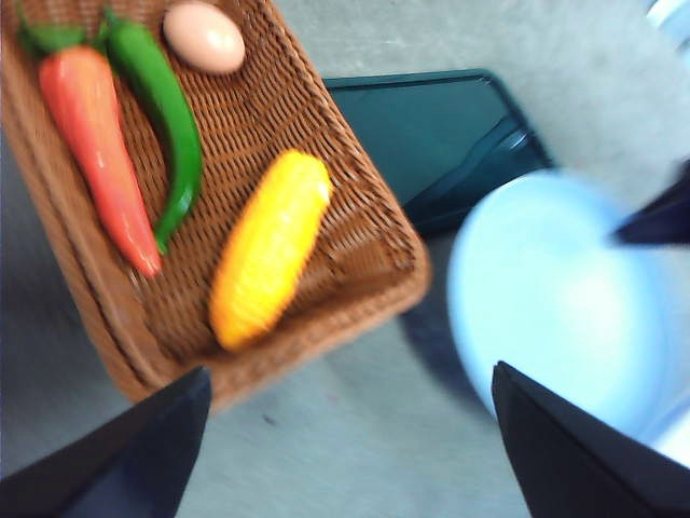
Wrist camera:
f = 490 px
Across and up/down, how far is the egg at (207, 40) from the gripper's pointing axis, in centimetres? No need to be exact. left by 11 cm; up by 9 cm
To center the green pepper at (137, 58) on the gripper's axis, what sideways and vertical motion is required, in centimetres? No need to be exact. left by 14 cm; up by 8 cm
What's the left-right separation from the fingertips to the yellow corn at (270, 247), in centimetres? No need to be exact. left by 5 cm
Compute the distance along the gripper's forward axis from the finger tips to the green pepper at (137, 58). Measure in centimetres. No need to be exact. around 24 cm
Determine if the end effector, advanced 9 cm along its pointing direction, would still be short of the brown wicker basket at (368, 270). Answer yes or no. yes
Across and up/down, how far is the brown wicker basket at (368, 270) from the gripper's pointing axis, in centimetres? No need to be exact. right by 1 cm; down by 5 cm
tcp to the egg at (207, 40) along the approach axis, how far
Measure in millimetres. around 279 mm
